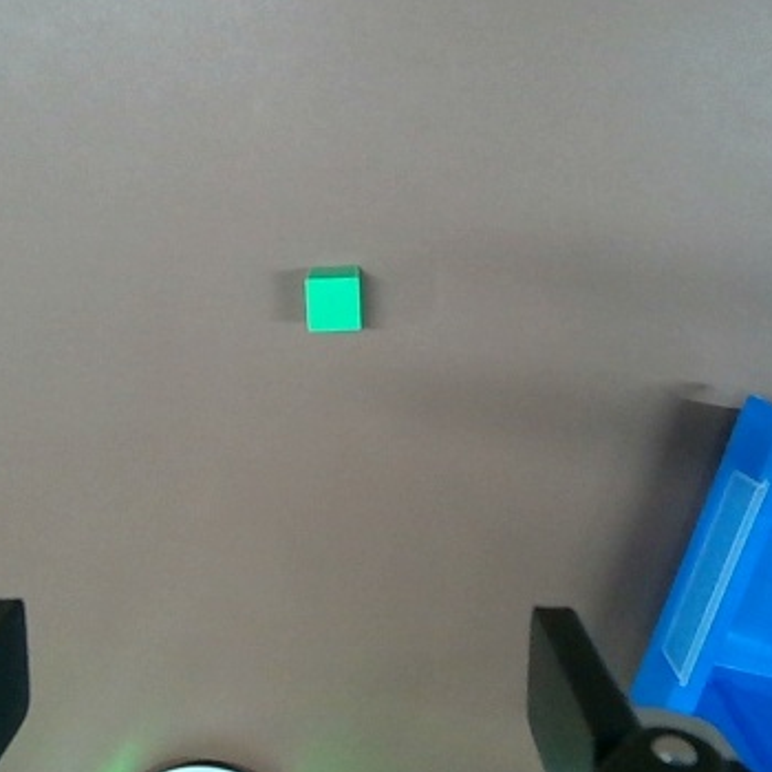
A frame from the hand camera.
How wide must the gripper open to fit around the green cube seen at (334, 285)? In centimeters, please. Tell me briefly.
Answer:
The green cube seen at (334, 285) measures 3.6 cm across.
